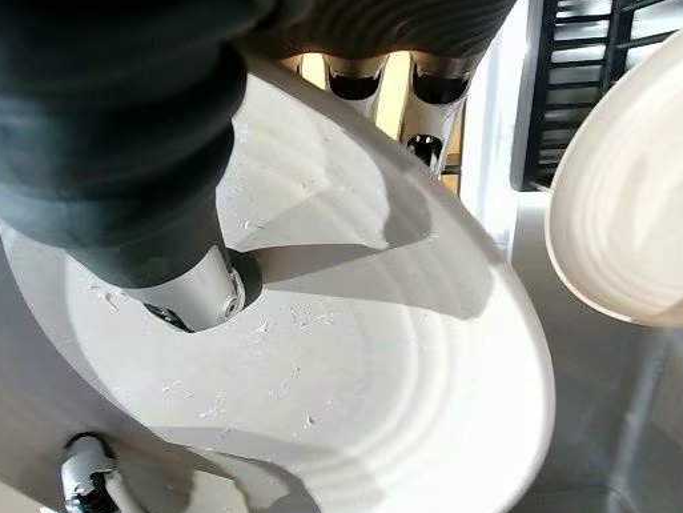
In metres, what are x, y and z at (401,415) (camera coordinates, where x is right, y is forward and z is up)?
(0.022, 0.157, -0.060)

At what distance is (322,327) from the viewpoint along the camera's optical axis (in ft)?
0.476

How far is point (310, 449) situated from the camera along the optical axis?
0.171 meters

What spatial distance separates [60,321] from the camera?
15.3cm

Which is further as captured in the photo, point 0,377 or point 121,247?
point 0,377

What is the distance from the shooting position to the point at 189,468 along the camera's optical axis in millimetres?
183

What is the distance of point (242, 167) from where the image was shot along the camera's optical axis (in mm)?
111

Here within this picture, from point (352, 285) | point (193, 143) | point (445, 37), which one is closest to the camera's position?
point (193, 143)

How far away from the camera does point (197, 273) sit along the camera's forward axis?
88 millimetres

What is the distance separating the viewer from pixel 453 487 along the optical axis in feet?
0.506

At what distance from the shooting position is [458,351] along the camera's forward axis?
0.437 feet

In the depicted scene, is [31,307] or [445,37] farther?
[31,307]

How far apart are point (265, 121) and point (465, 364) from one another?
93 millimetres

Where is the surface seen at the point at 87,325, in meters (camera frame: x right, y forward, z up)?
(-0.099, 0.153, -0.027)

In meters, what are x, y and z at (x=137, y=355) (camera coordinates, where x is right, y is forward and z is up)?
(-0.080, 0.156, -0.039)

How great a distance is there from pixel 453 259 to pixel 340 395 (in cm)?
7.5

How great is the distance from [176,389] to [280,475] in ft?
0.199

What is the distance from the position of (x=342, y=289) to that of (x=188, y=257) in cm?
6.3

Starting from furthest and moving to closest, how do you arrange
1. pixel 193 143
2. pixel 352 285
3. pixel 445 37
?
pixel 352 285 > pixel 445 37 > pixel 193 143

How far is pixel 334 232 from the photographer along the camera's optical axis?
120 mm

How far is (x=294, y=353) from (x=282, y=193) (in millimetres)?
65

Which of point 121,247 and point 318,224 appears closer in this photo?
point 121,247

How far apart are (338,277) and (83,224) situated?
0.081 metres
